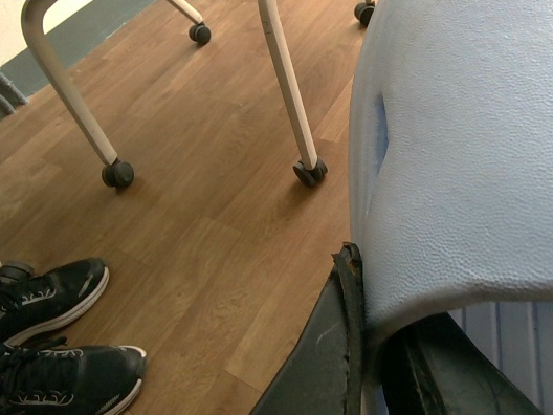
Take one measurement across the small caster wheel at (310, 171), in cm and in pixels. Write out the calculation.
Actual span ≈ 5.1 cm
Endpoints: (299, 179), (323, 162)
Apparent span = √((323 - 299)² + (179 - 162)²) = 29 px
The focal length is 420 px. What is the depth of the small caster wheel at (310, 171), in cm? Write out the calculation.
Depth = focal length × actual span / apparent span = 420 × 5.1 / 29 = 73.9 cm
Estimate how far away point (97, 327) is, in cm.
65.5
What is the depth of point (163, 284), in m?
0.673
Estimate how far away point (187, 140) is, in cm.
89.3
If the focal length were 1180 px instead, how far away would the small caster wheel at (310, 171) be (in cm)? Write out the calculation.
Depth = focal length × actual span / apparent span = 1180 × 5.1 / 29 = 207.5 cm
